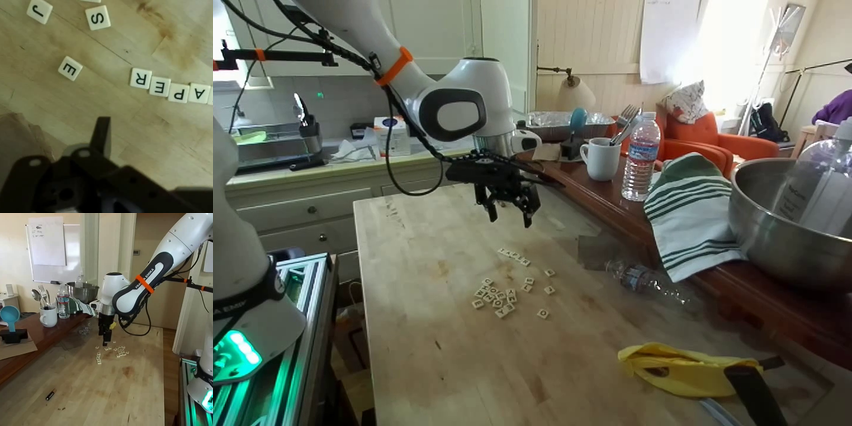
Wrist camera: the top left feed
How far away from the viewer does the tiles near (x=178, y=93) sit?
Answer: ~259 mm
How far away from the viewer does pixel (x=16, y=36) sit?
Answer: ~269 mm
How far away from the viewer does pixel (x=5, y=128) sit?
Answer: ~318 mm
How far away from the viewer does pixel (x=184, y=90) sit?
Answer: ~256 mm
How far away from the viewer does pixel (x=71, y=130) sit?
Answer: ~306 mm
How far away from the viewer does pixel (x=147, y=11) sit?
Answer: ~233 mm
